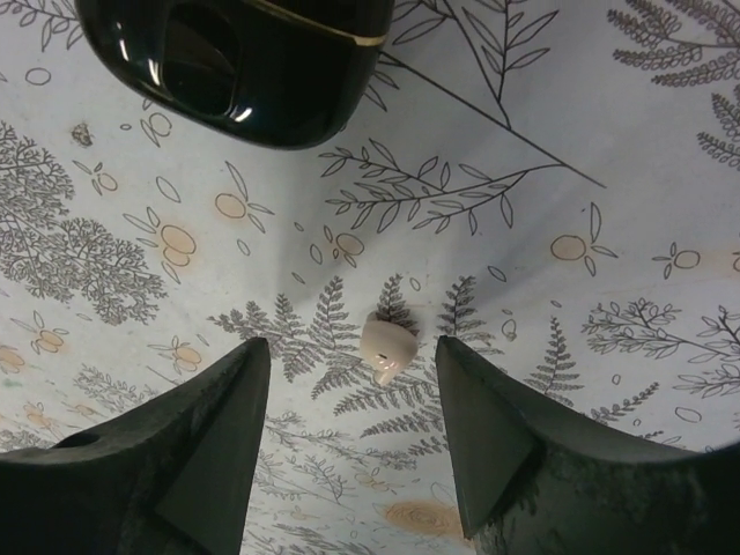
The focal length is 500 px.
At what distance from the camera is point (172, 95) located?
0.293 ft

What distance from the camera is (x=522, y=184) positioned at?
11.6 centimetres

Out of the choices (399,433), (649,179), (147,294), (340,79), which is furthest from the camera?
(399,433)

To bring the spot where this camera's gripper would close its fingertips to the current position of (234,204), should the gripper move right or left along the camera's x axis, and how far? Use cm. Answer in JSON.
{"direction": "left", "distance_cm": 3.1}

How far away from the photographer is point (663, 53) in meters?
0.093

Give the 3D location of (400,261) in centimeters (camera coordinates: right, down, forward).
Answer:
(0.8, -0.4, 13.8)

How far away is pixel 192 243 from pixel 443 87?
8.5 cm

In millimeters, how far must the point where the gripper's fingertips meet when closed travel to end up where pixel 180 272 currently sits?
59

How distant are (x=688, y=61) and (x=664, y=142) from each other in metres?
0.016

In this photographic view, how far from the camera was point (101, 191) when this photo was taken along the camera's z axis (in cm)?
13.9

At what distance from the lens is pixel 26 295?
0.180m

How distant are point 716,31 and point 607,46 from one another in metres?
0.017

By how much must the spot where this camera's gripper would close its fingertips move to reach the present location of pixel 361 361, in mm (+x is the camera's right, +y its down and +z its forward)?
(2, 9, 24)

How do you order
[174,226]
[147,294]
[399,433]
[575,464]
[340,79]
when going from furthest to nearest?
[399,433] → [147,294] → [174,226] → [340,79] → [575,464]

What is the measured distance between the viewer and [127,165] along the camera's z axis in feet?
0.428

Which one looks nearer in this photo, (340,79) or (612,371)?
(340,79)

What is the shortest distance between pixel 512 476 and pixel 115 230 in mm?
130

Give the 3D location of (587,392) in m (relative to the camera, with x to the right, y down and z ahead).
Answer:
(0.071, 0.037, 0.164)

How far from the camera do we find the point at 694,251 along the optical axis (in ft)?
0.396

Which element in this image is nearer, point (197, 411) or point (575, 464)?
point (575, 464)

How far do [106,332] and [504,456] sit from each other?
162mm

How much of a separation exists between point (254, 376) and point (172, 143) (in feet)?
0.203

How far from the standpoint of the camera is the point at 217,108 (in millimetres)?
89

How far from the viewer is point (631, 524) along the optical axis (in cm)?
5.1

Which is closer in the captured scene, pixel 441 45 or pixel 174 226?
pixel 441 45

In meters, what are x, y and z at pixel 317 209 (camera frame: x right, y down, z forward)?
(-0.014, -0.018, 0.131)

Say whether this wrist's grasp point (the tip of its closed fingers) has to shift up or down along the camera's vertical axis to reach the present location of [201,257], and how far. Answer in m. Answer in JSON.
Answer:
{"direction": "up", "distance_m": 0.026}
